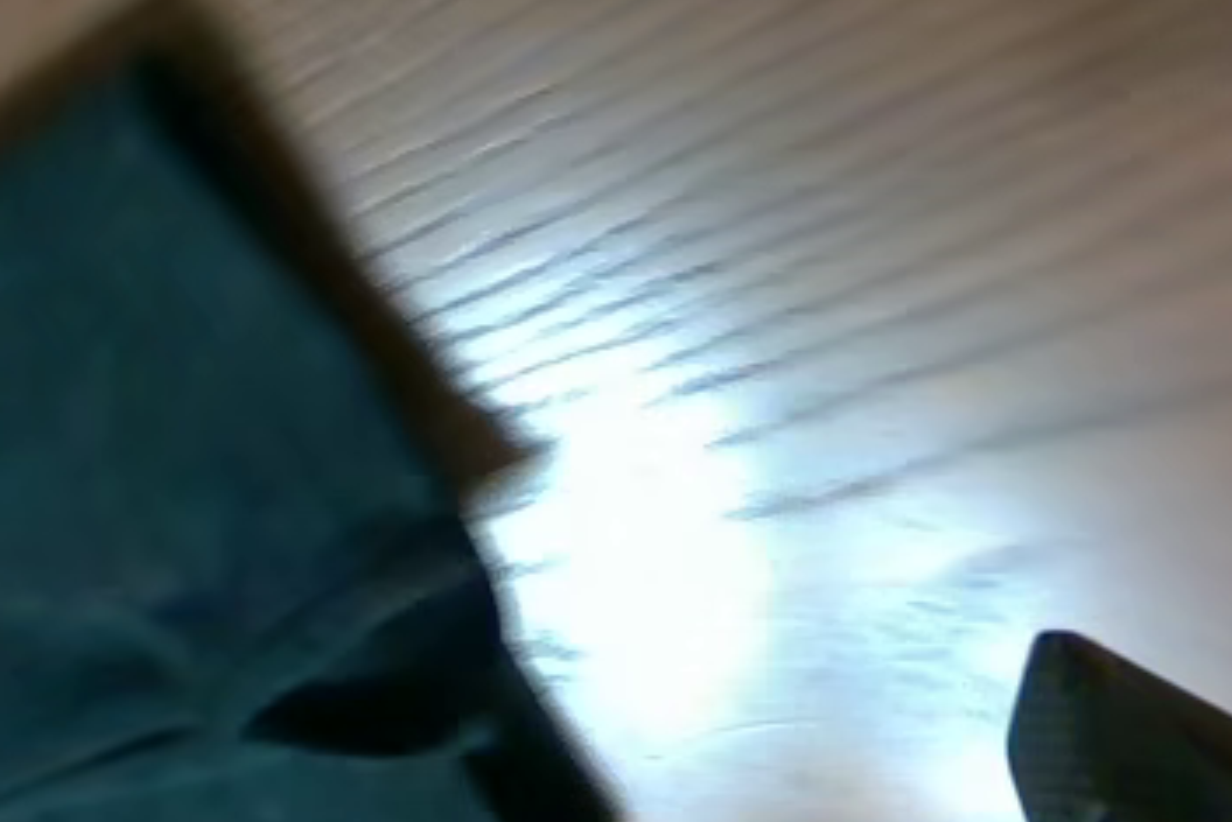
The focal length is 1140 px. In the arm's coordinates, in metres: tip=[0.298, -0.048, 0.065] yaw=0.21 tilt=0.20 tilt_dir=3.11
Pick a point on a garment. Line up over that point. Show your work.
Garment: pixel (43, 466)
Where the gripper would land: (555, 361)
Offset right in the image: about -0.087 m
Offset up in the image: about -0.029 m
Image right, in the arm's axes = (cos(yaw), sin(yaw)) = (cos(0.21), sin(0.21)) = (0.978, 0.208)
Image up, in the arm's axes = (-sin(yaw), cos(yaw)) = (-0.208, 0.978)
Move = offset right * image right + offset up * image up = -0.087 * (0.978, 0.208) + (-0.029) * (-0.208, 0.978) = (-0.079, -0.046) m
Target = tip + move = (0.298, -0.048) + (-0.079, -0.046) = (0.219, -0.094) m
Length of the move = sqrt((-0.079)^2 + (-0.046)^2) = 0.091 m
Lined up already (within 0.02 m)? 0.091 >= 0.02, so no
